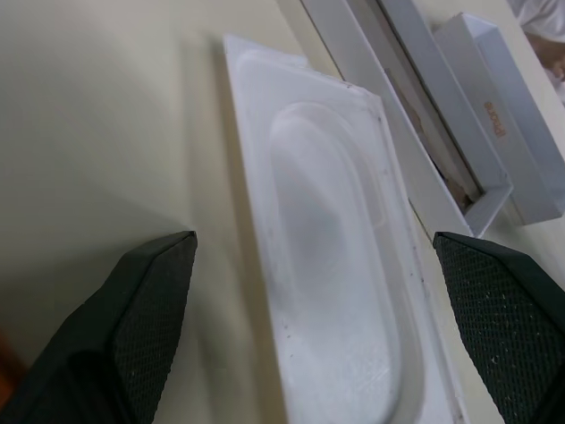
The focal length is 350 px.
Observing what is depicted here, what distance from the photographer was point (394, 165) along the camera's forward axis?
0.585 ft

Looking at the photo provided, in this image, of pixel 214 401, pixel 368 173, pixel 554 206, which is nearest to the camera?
pixel 214 401

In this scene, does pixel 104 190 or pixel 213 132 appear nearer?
pixel 104 190

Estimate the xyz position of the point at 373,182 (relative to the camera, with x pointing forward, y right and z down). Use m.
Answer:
(0.170, 0.043, -0.014)

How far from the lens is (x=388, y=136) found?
0.183 m

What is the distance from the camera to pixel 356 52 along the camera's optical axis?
0.634 feet

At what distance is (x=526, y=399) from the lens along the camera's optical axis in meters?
0.064

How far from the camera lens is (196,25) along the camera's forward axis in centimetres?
13.8

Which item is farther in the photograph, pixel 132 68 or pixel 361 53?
pixel 361 53

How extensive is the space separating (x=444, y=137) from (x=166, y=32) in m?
0.200

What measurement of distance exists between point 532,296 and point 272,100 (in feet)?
0.373

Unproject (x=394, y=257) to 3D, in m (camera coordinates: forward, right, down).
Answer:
(0.164, 0.052, 0.021)

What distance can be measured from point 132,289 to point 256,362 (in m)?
0.054

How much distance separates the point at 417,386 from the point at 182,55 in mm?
161

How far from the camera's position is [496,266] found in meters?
0.073

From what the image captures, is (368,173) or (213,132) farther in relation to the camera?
(368,173)

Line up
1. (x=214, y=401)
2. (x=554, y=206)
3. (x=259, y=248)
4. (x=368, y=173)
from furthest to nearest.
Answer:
(x=554, y=206)
(x=368, y=173)
(x=259, y=248)
(x=214, y=401)

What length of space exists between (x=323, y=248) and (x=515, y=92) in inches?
13.11

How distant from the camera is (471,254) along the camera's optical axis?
0.271 feet

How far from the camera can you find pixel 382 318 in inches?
5.82

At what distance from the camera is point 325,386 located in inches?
4.59

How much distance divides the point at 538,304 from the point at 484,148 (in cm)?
22.1

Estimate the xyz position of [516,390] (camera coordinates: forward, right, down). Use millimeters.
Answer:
(67, 45, 35)
